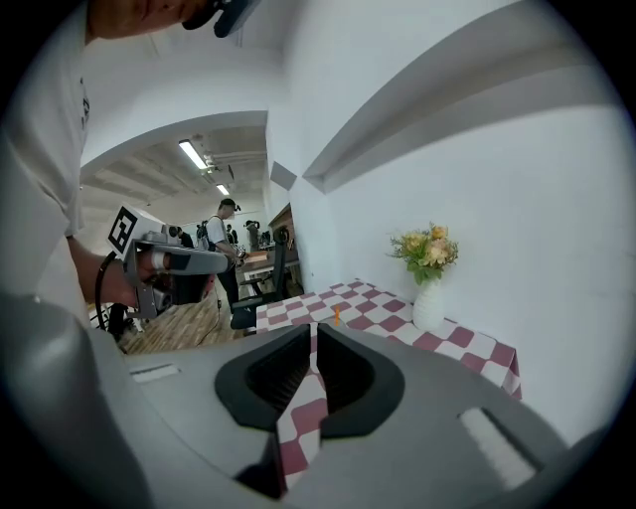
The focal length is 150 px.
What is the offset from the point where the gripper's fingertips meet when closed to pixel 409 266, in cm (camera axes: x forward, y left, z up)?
(27.2, -26.2, 1.3)

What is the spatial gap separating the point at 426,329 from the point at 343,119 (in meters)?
0.791

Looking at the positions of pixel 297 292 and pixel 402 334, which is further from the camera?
pixel 297 292

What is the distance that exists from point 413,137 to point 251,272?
177.9 cm

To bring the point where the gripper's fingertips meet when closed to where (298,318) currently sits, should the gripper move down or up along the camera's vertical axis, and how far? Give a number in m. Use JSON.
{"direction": "down", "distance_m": 0.222}

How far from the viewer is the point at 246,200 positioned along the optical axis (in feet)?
16.830

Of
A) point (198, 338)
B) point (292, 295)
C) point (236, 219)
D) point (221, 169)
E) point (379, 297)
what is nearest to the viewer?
point (379, 297)

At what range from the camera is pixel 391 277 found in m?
0.655

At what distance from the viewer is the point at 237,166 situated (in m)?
3.458

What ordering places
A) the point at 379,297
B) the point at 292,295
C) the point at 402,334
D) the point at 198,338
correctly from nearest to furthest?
the point at 402,334, the point at 379,297, the point at 198,338, the point at 292,295

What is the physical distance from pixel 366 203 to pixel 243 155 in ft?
10.538

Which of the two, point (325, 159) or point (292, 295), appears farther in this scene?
point (292, 295)

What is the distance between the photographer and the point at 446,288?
0.403 m

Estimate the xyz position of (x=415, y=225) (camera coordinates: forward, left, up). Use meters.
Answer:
(0.483, -0.353, 0.099)

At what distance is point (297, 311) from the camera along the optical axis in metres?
0.651

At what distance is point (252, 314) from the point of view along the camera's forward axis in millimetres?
1190

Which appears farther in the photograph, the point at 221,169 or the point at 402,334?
the point at 221,169

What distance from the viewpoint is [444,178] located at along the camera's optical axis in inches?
13.50

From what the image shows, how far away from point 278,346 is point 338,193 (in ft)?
3.165

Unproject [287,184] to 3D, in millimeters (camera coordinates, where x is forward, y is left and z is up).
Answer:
(1252, 268, 604)

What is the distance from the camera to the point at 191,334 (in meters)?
1.582

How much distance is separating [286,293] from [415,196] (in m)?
1.281

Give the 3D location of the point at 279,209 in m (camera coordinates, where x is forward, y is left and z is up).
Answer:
(2.754, 0.728, 0.824)

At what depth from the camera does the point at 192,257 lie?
0.541 ft

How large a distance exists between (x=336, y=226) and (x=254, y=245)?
360.8cm

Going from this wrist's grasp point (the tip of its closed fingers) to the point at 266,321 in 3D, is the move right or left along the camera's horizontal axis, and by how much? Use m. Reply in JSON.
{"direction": "left", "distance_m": 0.212}

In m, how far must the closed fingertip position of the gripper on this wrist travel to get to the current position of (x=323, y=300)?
0.639
